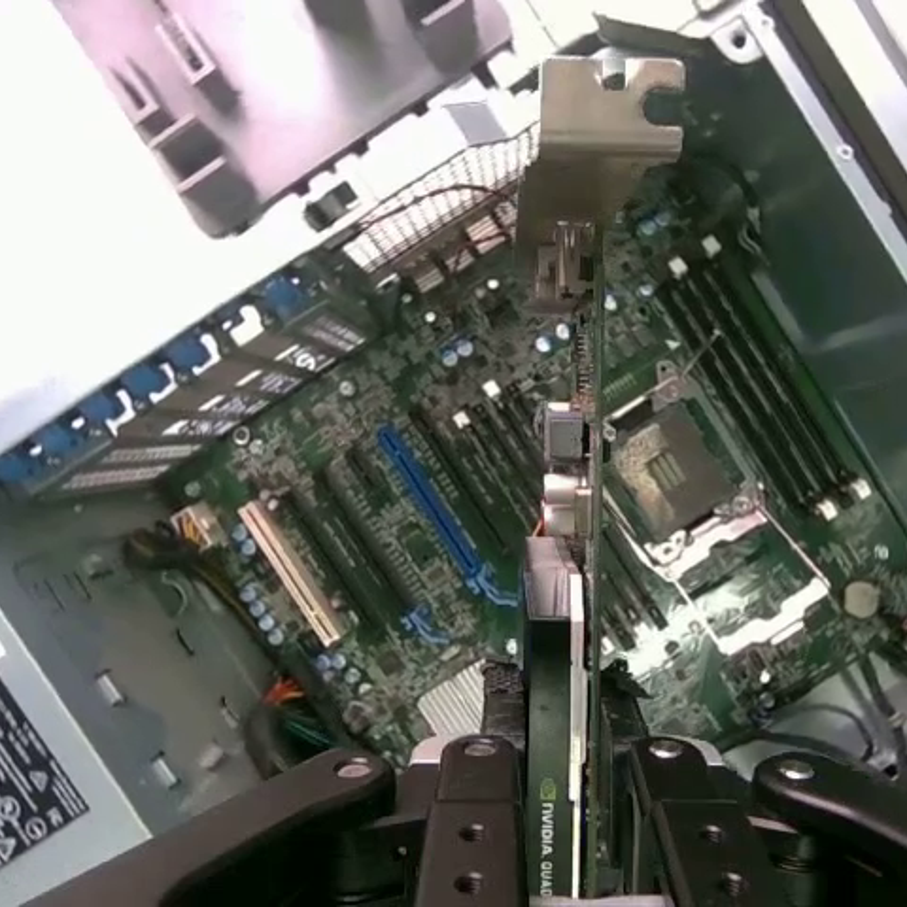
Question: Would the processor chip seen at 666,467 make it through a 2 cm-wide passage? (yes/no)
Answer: no

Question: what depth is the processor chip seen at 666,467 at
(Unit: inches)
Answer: around 15.6 in

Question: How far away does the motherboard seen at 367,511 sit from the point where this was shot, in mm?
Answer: around 400 mm

